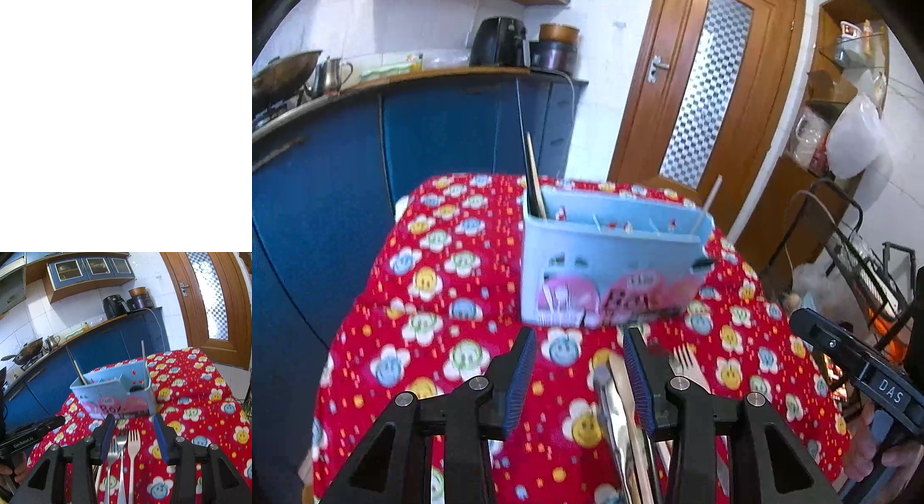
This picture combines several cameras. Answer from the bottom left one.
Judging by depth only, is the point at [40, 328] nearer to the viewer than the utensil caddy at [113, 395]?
no
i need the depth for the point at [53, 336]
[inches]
around 39.1in
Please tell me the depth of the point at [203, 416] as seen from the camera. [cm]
around 19.2cm
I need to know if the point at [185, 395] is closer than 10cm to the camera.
no
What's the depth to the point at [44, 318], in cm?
around 92.7cm
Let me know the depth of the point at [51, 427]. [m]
around 0.156m
